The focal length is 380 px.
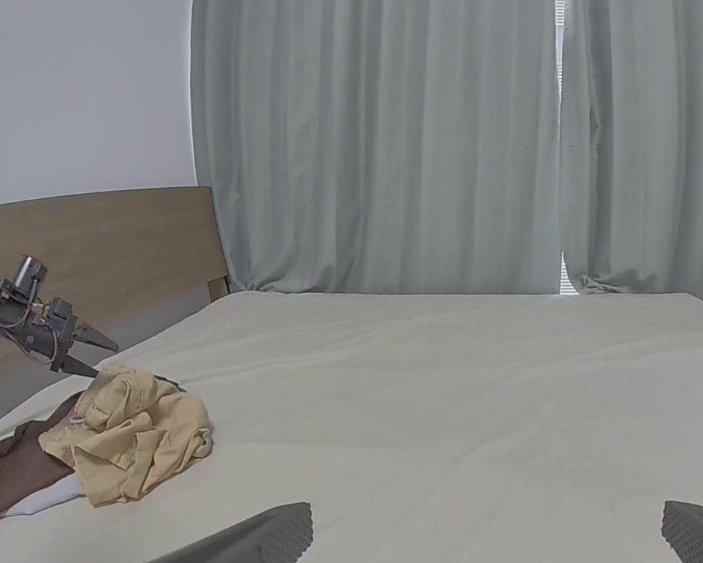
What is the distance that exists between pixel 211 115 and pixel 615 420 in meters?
1.78

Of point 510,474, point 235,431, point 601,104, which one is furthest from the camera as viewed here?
point 601,104

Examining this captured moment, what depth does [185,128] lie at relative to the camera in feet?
5.47

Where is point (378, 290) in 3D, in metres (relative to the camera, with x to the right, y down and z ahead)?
(0.107, 0.036, 1.573)

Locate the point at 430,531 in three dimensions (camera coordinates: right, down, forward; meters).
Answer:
(0.073, 0.287, 0.377)

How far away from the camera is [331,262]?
1.59 metres

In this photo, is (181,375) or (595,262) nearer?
(181,375)

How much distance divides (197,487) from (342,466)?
22.6cm

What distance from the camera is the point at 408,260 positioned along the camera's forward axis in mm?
1515

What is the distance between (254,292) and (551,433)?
4.715 feet

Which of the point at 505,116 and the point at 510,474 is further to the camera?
the point at 505,116

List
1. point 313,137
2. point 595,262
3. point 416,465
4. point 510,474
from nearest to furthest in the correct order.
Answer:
point 510,474 < point 416,465 < point 595,262 < point 313,137

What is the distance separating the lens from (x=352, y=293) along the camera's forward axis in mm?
1621

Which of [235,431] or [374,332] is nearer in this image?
[235,431]

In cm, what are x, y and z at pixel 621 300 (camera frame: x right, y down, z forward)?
(93.9, 5.2, 110.3)

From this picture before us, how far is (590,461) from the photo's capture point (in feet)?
1.36

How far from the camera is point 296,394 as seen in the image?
0.78 m

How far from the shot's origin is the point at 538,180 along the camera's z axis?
4.028 feet

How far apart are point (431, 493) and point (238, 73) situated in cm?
168.5

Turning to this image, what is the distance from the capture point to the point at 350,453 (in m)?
0.56

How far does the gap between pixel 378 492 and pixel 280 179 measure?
1.38 metres

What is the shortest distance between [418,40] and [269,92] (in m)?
0.64

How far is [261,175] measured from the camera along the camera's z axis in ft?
5.39
